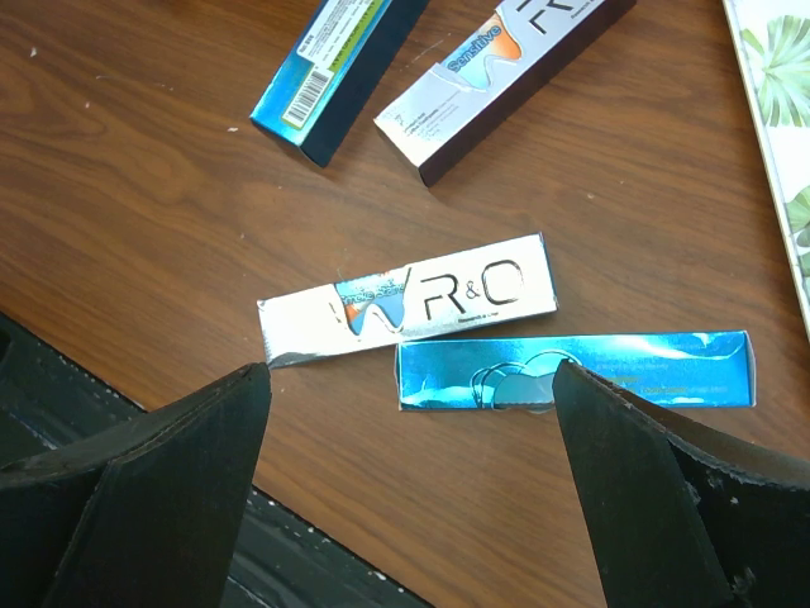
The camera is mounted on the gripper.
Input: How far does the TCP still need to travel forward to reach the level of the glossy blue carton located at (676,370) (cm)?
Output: 5.9 centimeters
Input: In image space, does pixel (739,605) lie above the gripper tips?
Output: no
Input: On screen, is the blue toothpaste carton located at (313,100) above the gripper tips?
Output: yes
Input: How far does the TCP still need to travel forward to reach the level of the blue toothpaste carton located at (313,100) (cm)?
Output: 24.0 centimeters
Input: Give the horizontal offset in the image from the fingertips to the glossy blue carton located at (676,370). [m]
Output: right by 0.137 meters
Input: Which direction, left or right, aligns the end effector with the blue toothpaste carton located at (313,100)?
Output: left
